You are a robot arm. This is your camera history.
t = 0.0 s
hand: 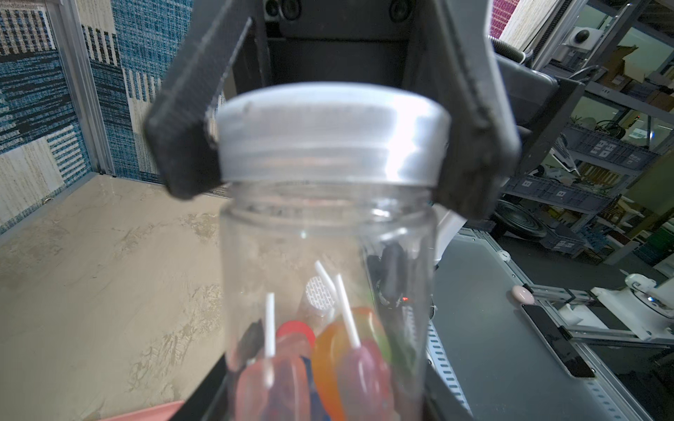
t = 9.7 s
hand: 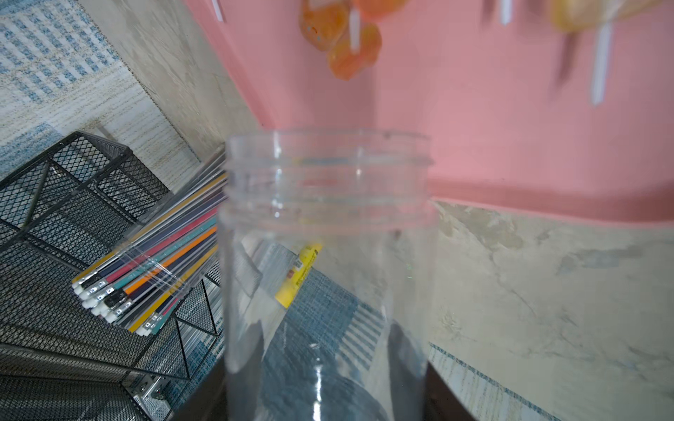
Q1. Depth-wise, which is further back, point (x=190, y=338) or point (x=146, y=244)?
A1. Point (x=190, y=338)

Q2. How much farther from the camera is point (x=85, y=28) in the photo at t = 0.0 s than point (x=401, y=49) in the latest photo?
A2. 383 mm

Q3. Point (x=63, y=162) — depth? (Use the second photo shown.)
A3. 275 mm

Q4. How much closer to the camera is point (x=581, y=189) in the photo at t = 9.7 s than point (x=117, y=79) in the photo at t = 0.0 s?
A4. 437 mm

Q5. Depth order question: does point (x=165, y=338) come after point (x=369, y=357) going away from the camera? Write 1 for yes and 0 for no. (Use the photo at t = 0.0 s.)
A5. 1

